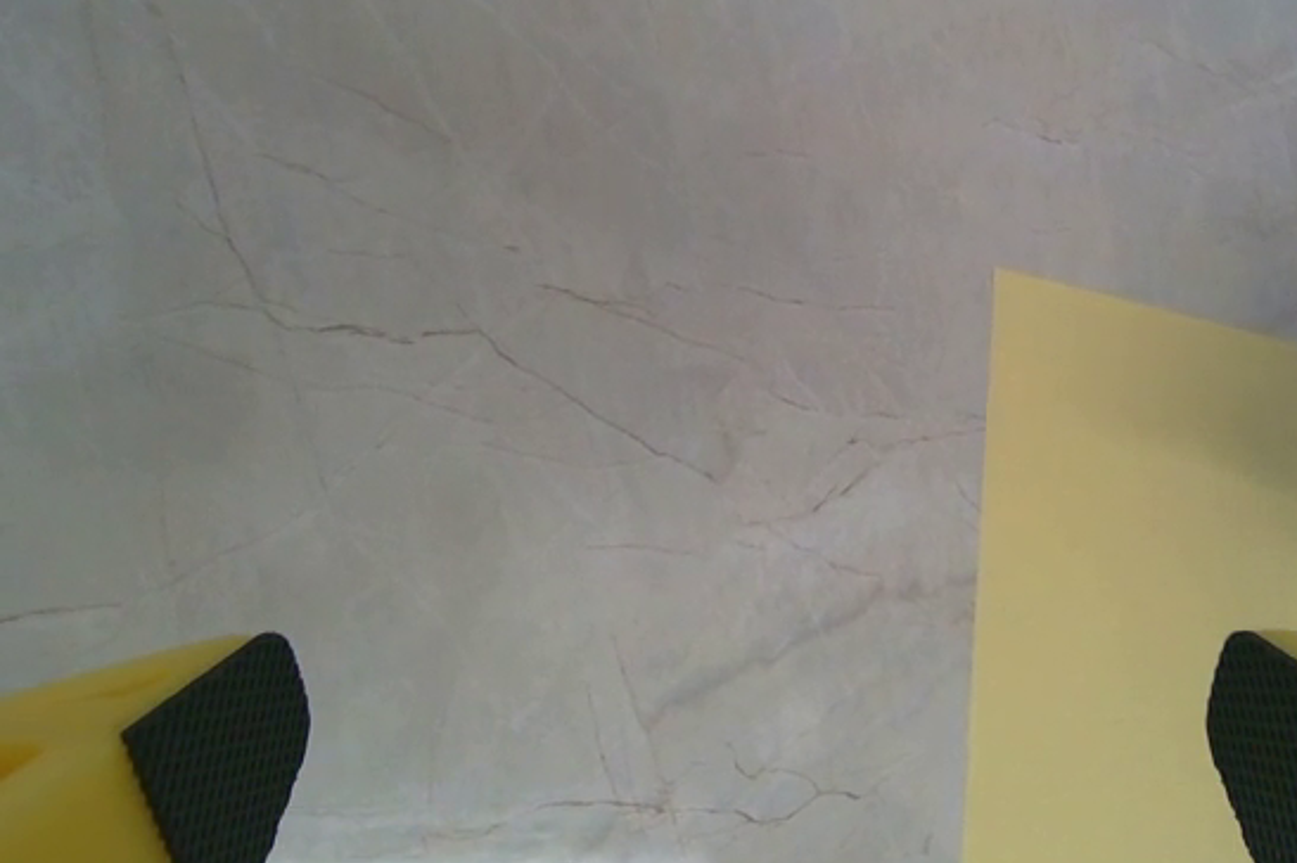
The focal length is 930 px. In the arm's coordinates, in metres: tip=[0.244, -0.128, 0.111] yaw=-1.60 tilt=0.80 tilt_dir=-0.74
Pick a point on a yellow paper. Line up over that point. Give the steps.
Yellow paper: at (1172, 503)
Spot straight below the gripper: (463, 573)
Error right in the picture ≈ 0.216 m
Error up in the picture ≈ 0.004 m
Picture right, in the arm's axes = (cos(yaw), sin(yaw)) = (cos(-1.60), sin(-1.60)) = (-0.029, -1.000)
Picture up, in the arm's axes = (-sin(yaw), cos(yaw)) = (1.000, -0.029)
Move = error right * picture right + error up * picture up = 0.216 * (-0.029, -1.000) + 0.004 * (1.000, -0.029) = (-0.002, -0.216) m
Target = tip + move = (0.244, -0.128) + (-0.002, -0.216) = (0.242, -0.344) m
Distance to move = sqrt((-0.002)^2 + (-0.216)^2) = 0.216 m
Lined up before moving (within 0.02 m)? 0.216 >= 0.02, so no
